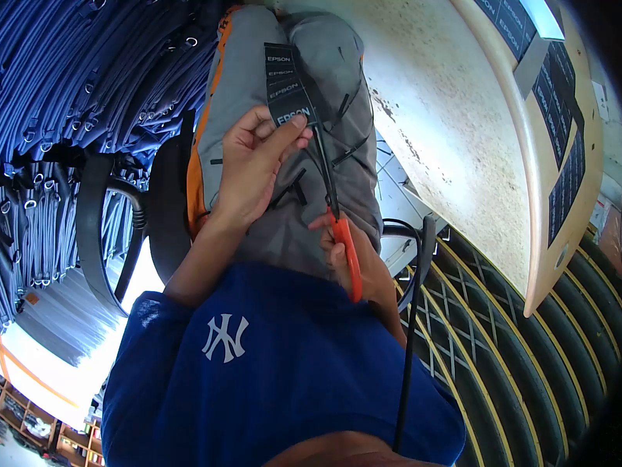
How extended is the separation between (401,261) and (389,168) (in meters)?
0.507

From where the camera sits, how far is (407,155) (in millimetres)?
647

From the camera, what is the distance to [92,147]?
335 millimetres

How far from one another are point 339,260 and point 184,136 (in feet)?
1.154

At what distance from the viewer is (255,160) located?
205 mm

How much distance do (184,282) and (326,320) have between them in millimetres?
179

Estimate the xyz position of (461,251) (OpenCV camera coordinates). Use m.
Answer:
(0.786, 0.086, 1.053)

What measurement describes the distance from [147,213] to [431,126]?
0.586 m

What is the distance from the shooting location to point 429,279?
3.544 ft

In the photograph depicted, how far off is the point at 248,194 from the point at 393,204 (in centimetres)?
92.1

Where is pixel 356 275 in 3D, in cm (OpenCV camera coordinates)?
(4.7, 4.1, 23.6)

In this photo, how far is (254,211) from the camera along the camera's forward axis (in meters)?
0.237

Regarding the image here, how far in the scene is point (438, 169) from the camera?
517 millimetres

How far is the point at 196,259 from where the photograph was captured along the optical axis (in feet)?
0.817

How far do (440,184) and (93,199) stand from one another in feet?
2.419

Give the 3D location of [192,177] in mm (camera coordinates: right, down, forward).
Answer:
(-178, -87, 325)

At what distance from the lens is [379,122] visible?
627 mm

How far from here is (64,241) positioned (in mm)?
358
